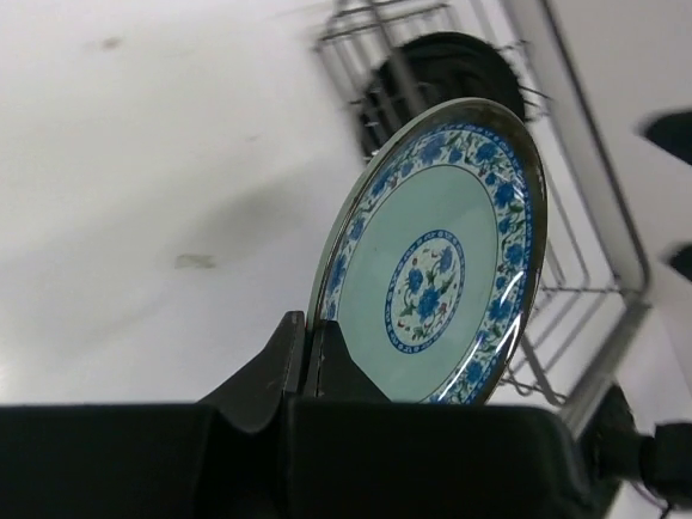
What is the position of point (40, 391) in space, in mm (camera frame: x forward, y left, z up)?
(278, 188, -81)

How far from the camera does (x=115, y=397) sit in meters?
0.30

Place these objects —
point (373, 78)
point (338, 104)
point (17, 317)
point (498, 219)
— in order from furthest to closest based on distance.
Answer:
point (338, 104) > point (373, 78) > point (17, 317) > point (498, 219)

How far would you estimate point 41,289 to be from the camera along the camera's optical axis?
288 millimetres

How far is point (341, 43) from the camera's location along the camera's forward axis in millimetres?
466

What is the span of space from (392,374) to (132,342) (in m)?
0.20

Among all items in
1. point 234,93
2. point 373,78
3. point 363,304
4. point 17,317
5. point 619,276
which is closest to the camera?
point 363,304

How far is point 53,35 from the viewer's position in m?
0.32

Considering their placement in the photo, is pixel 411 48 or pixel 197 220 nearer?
pixel 197 220

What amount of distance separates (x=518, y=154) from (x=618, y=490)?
0.64m

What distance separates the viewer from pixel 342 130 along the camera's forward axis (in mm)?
451

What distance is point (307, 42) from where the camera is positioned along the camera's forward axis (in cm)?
44.3

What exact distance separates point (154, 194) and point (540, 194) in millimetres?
258

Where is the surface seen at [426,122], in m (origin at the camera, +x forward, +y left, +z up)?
(0.161, -0.027, 0.046)

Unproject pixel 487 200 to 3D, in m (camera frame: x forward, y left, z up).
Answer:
(0.212, -0.063, 0.026)

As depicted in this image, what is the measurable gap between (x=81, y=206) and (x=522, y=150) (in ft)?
0.90

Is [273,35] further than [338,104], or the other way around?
[338,104]

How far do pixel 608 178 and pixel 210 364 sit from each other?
65.9cm

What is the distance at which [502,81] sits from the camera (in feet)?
1.25

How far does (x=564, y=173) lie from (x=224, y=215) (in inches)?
20.58

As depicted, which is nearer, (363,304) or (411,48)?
(363,304)

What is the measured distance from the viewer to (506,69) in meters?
0.38

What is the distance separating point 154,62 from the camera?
13.92 inches
